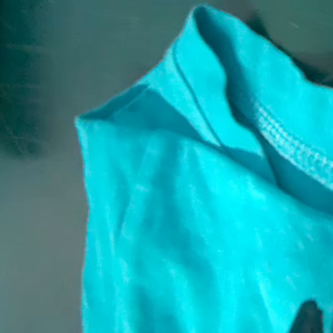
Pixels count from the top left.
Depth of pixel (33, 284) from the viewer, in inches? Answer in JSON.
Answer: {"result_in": 10.8}
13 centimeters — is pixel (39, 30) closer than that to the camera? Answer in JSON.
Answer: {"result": false}
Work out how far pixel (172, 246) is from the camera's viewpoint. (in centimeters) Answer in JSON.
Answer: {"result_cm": 14.9}
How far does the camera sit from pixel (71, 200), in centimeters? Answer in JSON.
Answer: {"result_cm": 23.8}
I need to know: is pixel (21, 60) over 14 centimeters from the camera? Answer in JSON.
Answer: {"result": true}
